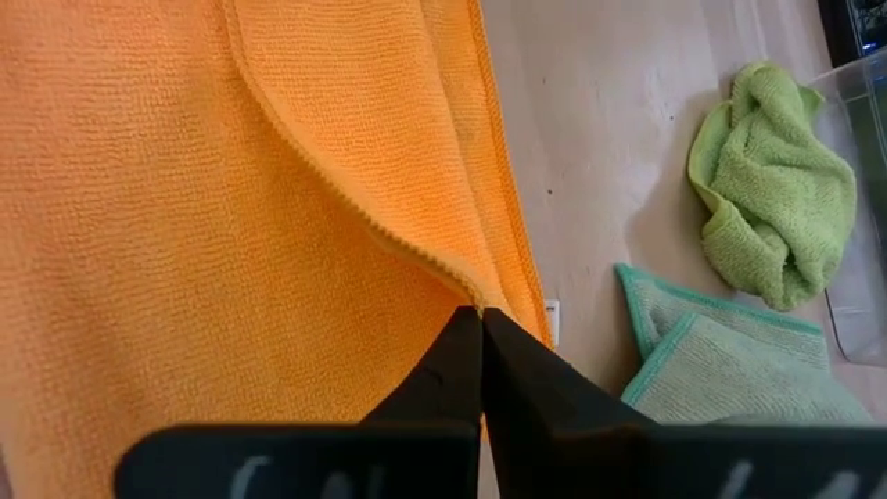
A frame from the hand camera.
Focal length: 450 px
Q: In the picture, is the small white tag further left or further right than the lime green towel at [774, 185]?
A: left
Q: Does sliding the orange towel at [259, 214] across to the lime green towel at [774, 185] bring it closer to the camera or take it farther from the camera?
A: farther
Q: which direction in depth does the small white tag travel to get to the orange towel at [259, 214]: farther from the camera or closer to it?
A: closer
